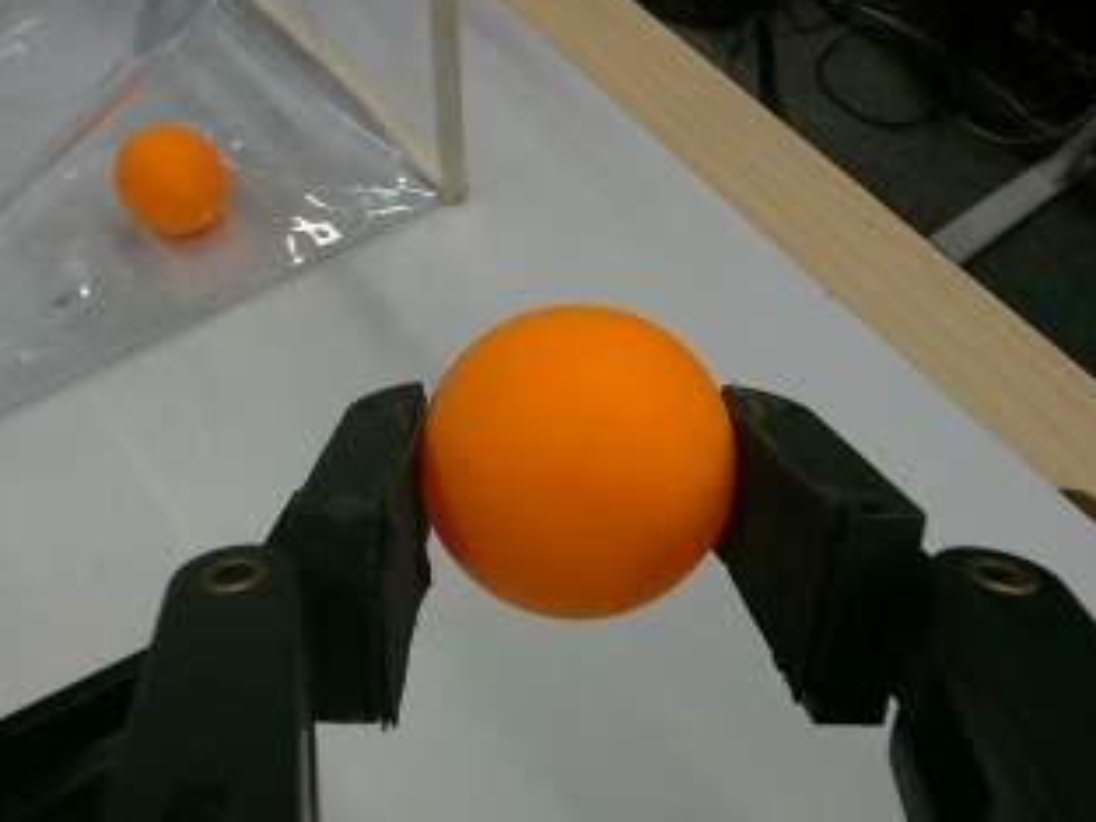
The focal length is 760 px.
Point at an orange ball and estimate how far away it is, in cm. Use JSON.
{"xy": [576, 449], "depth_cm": 7.7}
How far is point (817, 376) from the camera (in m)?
0.311
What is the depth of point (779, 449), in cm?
8.1
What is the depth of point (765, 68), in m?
1.445
